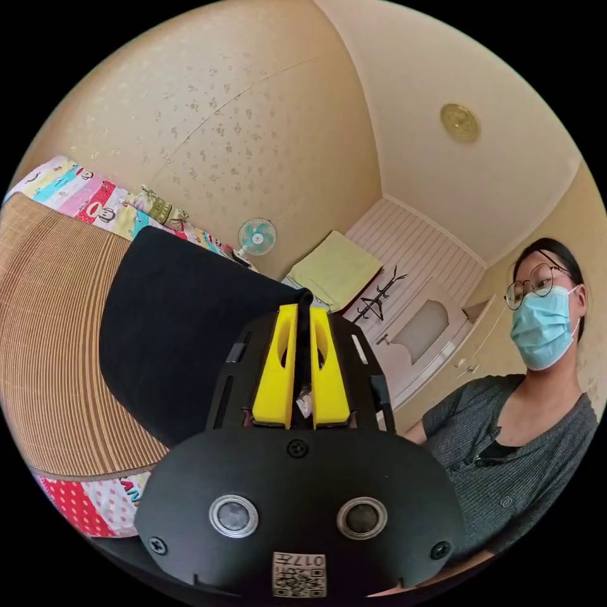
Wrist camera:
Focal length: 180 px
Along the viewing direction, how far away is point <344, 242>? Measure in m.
2.81
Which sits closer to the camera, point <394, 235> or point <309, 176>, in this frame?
point <309, 176>
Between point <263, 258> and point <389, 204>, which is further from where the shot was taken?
point <389, 204>
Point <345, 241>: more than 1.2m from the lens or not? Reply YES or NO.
YES.
